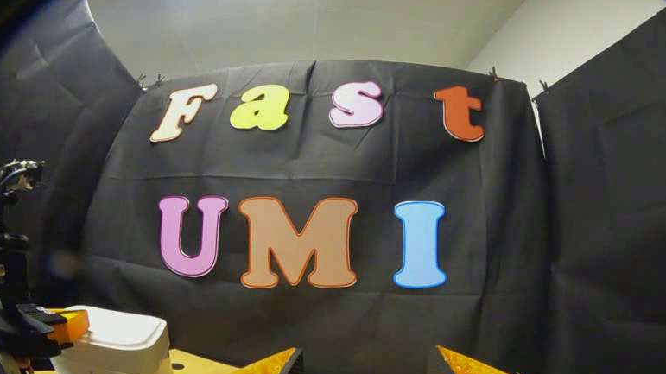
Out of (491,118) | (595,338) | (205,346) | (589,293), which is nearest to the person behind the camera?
(595,338)

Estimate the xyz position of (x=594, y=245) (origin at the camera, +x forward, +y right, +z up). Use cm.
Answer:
(56.2, 77.2, -14.1)

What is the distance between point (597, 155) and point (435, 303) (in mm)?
796

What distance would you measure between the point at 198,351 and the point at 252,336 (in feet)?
0.807

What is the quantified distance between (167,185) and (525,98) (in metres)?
1.526

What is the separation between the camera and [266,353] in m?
0.711

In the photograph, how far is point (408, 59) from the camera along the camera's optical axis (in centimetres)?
227.0

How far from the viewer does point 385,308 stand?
711 millimetres

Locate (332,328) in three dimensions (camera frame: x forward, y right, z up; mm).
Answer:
(712, -10, -448)

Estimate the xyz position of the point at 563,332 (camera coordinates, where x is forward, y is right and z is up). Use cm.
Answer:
(53.2, 69.7, -45.4)

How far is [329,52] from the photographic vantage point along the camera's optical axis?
7.368 ft

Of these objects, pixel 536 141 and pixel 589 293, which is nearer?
pixel 589 293

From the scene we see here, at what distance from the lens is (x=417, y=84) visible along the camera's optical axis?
1.080m

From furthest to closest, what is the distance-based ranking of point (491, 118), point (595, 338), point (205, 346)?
point (491, 118)
point (205, 346)
point (595, 338)

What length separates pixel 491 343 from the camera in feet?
2.001

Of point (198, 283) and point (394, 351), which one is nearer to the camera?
point (394, 351)

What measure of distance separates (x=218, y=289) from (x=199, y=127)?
0.696 meters

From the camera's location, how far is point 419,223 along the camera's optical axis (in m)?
0.794

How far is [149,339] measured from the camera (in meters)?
0.290

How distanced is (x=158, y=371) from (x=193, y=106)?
3.575ft

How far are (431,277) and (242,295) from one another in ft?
1.881

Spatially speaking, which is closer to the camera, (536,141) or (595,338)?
(595,338)

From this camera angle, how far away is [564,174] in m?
0.769
